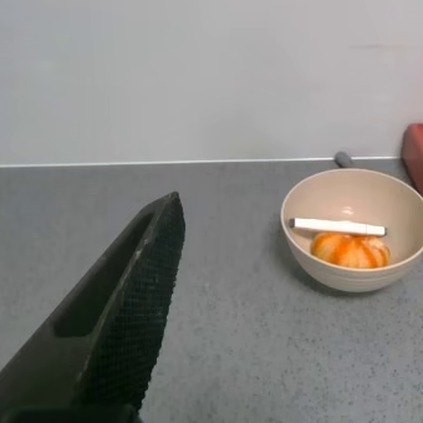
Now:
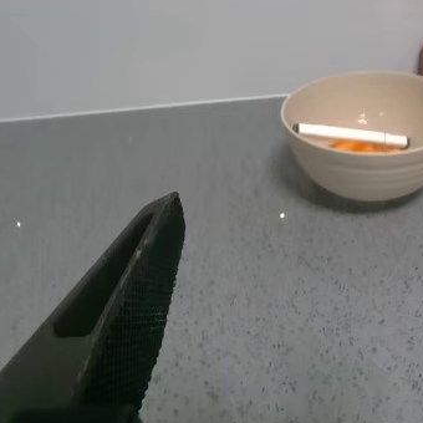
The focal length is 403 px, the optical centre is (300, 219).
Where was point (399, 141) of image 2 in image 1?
[378, 231]
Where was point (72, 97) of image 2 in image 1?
[91, 151]
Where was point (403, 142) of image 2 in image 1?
[381, 232]
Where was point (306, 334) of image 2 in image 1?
[292, 411]
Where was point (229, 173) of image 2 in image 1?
[232, 246]
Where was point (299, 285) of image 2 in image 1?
[288, 365]
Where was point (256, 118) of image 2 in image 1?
[257, 185]
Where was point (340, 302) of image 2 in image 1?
[319, 383]
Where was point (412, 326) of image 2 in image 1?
[373, 409]
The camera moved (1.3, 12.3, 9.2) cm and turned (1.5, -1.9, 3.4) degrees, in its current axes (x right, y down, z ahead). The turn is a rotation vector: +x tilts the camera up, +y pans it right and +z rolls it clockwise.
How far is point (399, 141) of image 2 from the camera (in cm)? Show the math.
Same point in image 1: (378, 231)
Lens distortion: small
Without the rotation = (378, 231) rotated by (-1.5, 1.9, -3.4) degrees = (393, 237)
Parallax in y = 237 - 141 = 96 px
Pixels from centre = 237 - 219 = 18 px
Depth = (focal length * move down - pixels from centre * move ahead) / parallax = (403 * 12.3 - 18 * 9.2) / 96 = (4956.9 - 165.6) / 96 = 4791.3 / 96 = 49.9 cm
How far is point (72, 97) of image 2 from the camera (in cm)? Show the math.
Same point in image 1: (91, 151)
Lens distortion: small
Without the rotation = (91, 151) rotated by (-1.5, 1.9, -3.4) degrees = (105, 175)
Parallax in y = 175 - 97 = 78 px
Pixels from centre = 175 - 219 = -44 px
Depth = (focal length * move down - pixels from centre * move ahead) / parallax = (403 * 12.3 - (-44) * 9.2) / 78 = (4956.9 - (-404.8)) / 78 = 5361.7 / 78 = 68.7 cm
